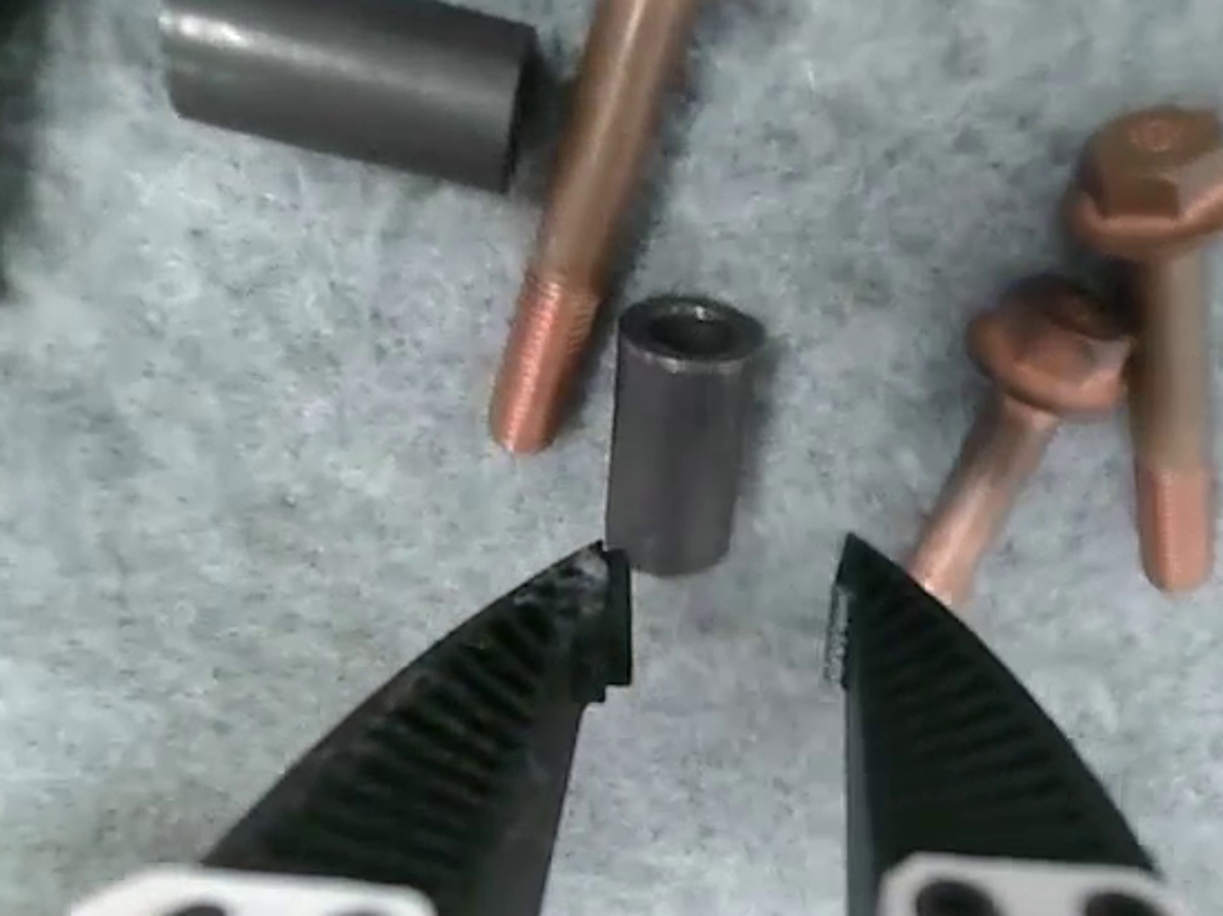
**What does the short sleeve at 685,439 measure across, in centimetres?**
Looks like 2.0 centimetres.

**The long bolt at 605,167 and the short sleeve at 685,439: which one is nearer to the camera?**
the long bolt

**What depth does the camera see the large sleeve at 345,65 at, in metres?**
Depth: 0.101 metres.

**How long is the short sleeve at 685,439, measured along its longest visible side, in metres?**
About 0.040 metres.

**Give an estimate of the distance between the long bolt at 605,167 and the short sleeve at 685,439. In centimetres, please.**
That's roughly 3.7 centimetres.

